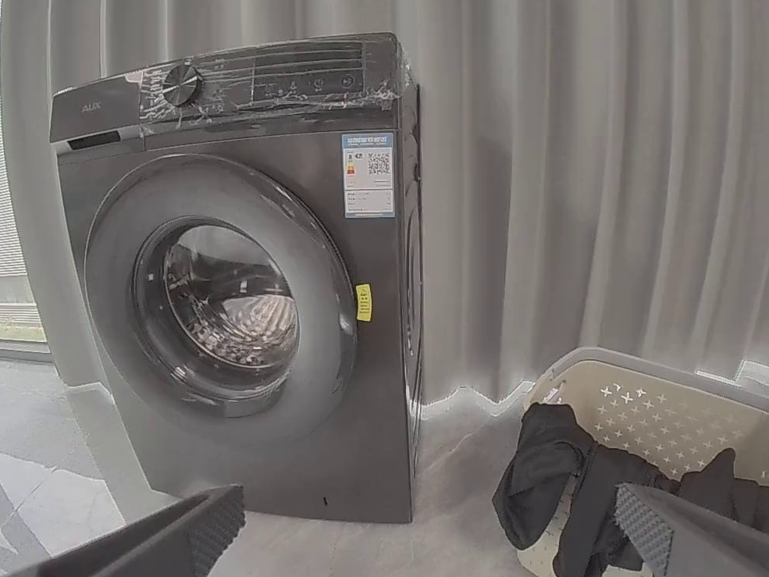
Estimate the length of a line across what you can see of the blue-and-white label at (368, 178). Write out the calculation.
True size ≈ 10.8 cm
Opposite edges: (367, 133), (370, 217)
Size in the image = sqrt((370 - 367)^2 + (217 - 133)^2) = 84 px
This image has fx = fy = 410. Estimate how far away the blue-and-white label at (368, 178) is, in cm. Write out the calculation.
Depth = focal length * true size / size in the image = 410 * 10.8 / 84 = 52.7 cm
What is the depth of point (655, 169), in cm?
93.6
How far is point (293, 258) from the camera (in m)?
0.523
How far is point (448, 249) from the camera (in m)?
1.000
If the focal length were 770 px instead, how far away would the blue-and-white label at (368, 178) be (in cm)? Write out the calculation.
Depth = focal length * true size / size in the image = 770 * 10.8 / 84 = 99.0 cm
